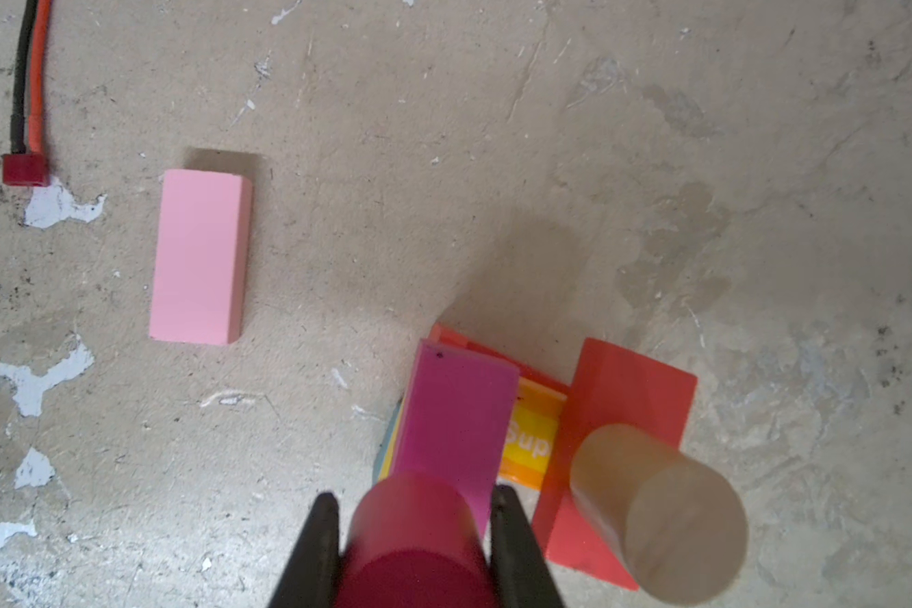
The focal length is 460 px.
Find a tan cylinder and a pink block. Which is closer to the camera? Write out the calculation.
Tan cylinder: at (662, 513), depth ~ 9.8 cm
Pink block: at (200, 256), depth ~ 17.1 cm
Depths: 9.8 < 17.1
Closer to the camera: tan cylinder
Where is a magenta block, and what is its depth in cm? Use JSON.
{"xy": [453, 413], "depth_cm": 12.8}
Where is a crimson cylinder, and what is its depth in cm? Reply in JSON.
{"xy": [412, 561], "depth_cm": 7.0}
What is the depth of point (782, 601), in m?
0.19
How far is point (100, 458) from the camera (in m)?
0.18
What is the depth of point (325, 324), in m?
0.19
